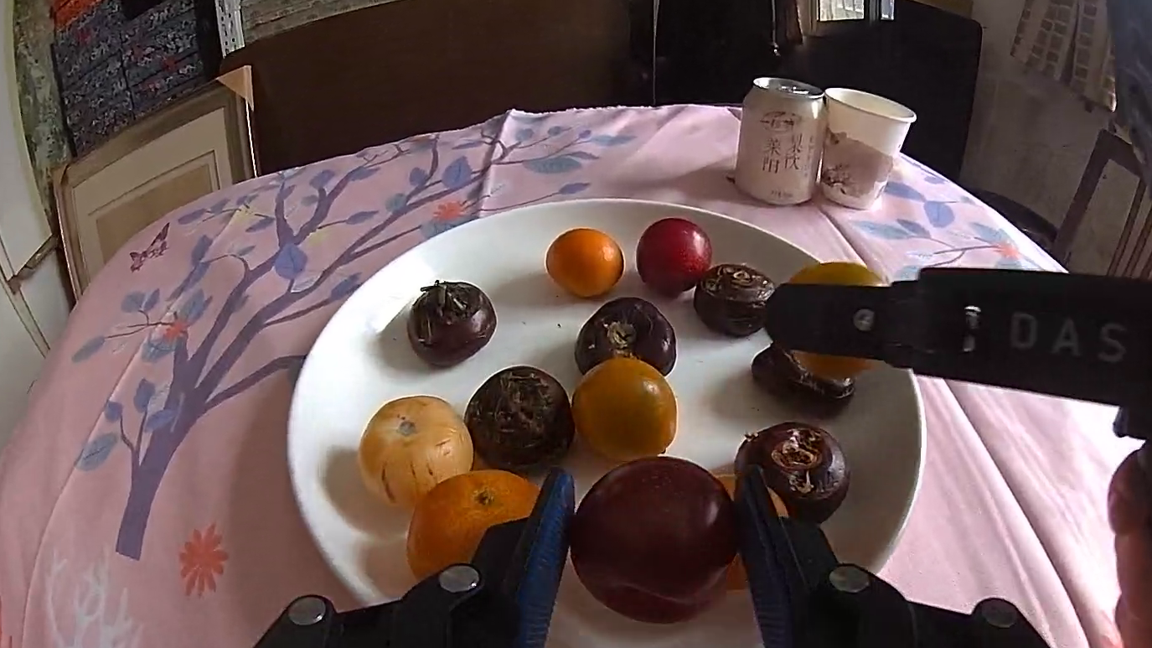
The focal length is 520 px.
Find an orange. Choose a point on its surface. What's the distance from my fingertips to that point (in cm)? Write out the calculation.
Where the fingertips would meet: at (651, 490), depth ≈ 13.1 cm
Orange: at (582, 256), depth ≈ 24.8 cm
Forward = object depth - fingertip depth = 24.8 - 13.1 = 11.7 cm
Right of the fingertips ≈ -3.4 cm
Down from the fingertips ≈ -8.3 cm
Distance = √(forward² + right² + down²) = √(11.7² + (-3.4)² + (-8.3)²) = 14.7 cm
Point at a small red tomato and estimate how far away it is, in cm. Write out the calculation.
Pixel: (675, 248)
Opposite edges: (649, 285), (694, 225)
Size in pixels = √((694 - 649)² + (285 - 225)²) = 75 px
Actual size ≈ 3.8 cm
Distance from the camera = focal length · actual size / size in pixels = 520 · 3.8 / 75 = 26.3 cm
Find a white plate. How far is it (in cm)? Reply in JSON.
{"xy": [359, 365], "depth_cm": 20.3}
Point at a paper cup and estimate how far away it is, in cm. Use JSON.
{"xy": [866, 127], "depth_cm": 32.4}
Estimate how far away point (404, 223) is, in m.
0.34
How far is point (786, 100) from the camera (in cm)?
32.2
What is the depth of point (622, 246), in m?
0.29
